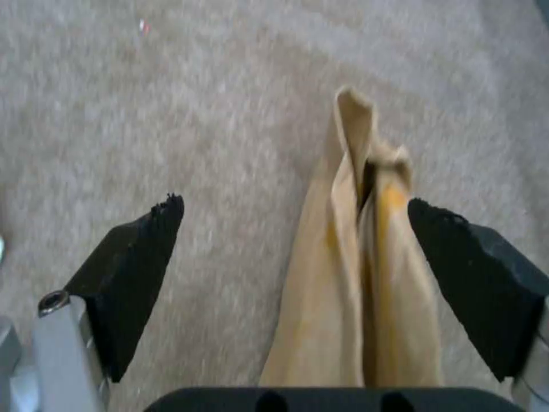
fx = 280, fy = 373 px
(1) please estimate depth for the crumpled brown paper wrapper @ (355, 285)
Tell me briefly.
Solution: Estimated at 15.0cm.
(2) Point (374, 68) — depth? Tell me briefly.
Solution: Point (374, 68) sits about 32.2cm away.
(3) Estimate depth: point (310, 50). Tell me briefly.
Solution: Close to 30.9cm.
(4) Looking at this photo, what's the depth of point (417, 51)? Tell me briefly.
Solution: Maybe 35.9cm.
(5) Looking at this photo, what's the depth of point (222, 70)? Tell me briefly.
Solution: Close to 26.6cm.
(6) Let me know the depth of point (202, 212). Tell me briefly.
Solution: Roughly 20.2cm.
(7) From the crumpled brown paper wrapper @ (355, 285), how far is point (374, 68)? Tell me briefly.
Solution: Somewhere around 24.1cm.
